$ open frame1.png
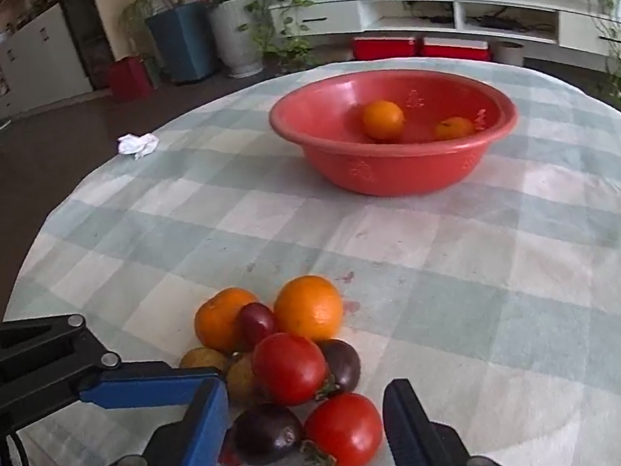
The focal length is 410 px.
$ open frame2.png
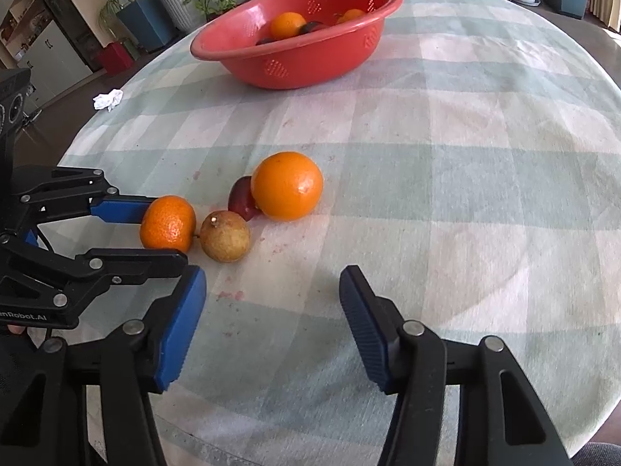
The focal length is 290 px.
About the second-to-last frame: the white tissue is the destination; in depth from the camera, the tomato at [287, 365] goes farther
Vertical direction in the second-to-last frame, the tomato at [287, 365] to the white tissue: up.
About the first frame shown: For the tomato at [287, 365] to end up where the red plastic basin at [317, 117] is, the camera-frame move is 0.02 meters right, 0.18 meters up and 0.19 meters forward.
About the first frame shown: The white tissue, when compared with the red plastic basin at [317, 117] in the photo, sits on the left.
